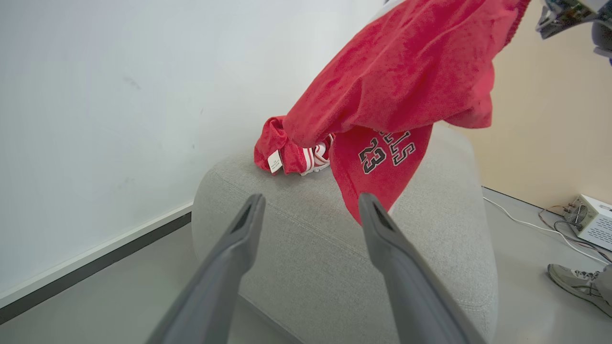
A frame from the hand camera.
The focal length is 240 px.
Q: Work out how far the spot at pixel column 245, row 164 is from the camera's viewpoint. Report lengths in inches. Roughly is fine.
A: 18 inches
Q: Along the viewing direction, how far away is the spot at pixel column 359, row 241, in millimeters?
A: 333 millimeters
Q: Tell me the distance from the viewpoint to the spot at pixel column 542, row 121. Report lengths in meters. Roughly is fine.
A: 1.07 meters
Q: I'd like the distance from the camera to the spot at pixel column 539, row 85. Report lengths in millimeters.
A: 1030 millimeters
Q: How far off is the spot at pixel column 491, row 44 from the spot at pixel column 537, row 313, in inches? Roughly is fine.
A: 37 inches
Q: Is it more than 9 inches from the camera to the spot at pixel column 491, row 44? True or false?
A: false
